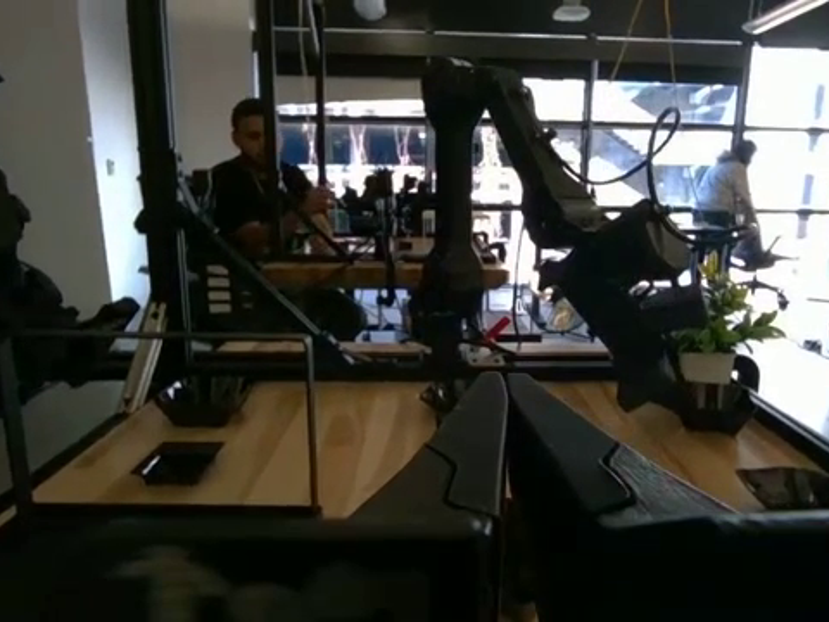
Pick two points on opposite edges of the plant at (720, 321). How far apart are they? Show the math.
Actual size: about 10.3 cm
Opposite edges: (691, 352), (748, 293)
Apparent size = sqrt((748 - 691)^2 + (352 - 293)^2) = 82 px
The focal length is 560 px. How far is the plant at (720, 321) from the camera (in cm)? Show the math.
Depth = focal length * actual size / apparent size = 560 * 10.3 / 82 = 70.3 cm
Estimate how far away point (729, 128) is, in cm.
440.2
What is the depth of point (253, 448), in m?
0.56
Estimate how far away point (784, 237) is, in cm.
440.5
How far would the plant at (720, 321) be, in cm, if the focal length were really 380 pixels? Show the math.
Depth = focal length * actual size / apparent size = 380 * 10.3 / 82 = 47.7 cm
